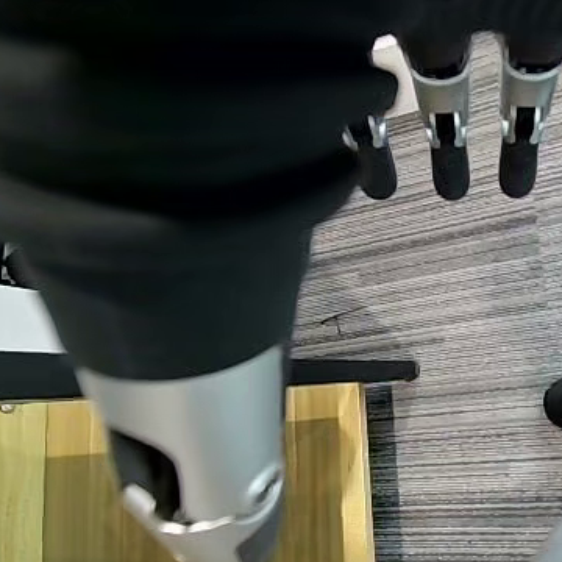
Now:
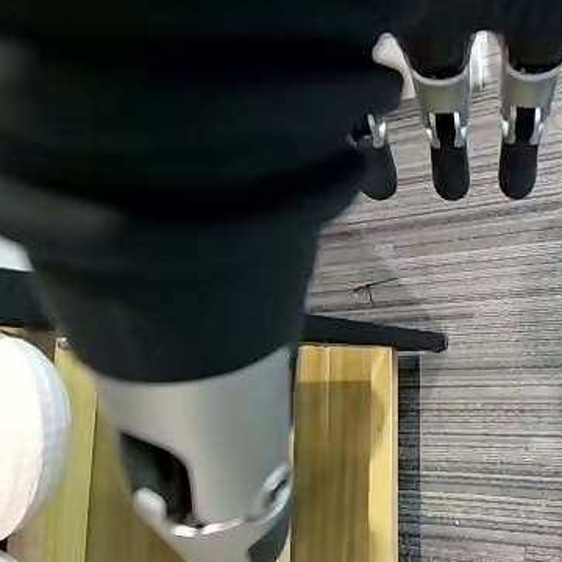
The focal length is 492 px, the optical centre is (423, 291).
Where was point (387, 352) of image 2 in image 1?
[354, 387]
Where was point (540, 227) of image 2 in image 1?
[505, 245]
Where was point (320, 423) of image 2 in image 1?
[289, 465]
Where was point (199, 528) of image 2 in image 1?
on the gripper
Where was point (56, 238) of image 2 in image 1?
on the gripper
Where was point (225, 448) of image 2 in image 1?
on the gripper
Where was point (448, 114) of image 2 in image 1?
on the gripper
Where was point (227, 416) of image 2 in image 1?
on the gripper
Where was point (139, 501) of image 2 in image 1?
on the gripper
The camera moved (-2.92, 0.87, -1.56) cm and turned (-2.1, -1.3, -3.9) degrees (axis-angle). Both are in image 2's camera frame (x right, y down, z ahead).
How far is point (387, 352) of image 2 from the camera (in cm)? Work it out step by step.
In image 1: (354, 387)
Lens distortion: small
Corrected for the turn = (354, 387) rotated by (2.1, 1.3, 3.9) degrees = (360, 364)
Parallax in x = 360 - 387 = -27 px
Pixels from centre = 360 - 423 = -63 px
Depth = (focal length × move right - pixels from centre × move ahead) / parallax = (492 × (-2.92) - (-63) × (-1.56)) / (-27) = (-1436.64 - 98.28) / (-27) = -1534.92 / (-27) = 56.8 cm
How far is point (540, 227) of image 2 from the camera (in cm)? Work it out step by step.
In image 1: (505, 245)
Lens distortion: small
Corrected for the turn = (505, 245) rotated by (2.1, 1.3, 3.9) degrees = (520, 233)
Parallax in x = 520 - 540 = -20 px
Pixels from centre = 520 - 423 = 97 px
Depth = (focal length × move right - pixels from centre × move ahead) / parallax = (492 × (-2.92) - 97 × (-1.56)) / (-20) = (-1436.64 - (-151.32)) / (-20) = -1285.32 / (-20) = 64.3 cm
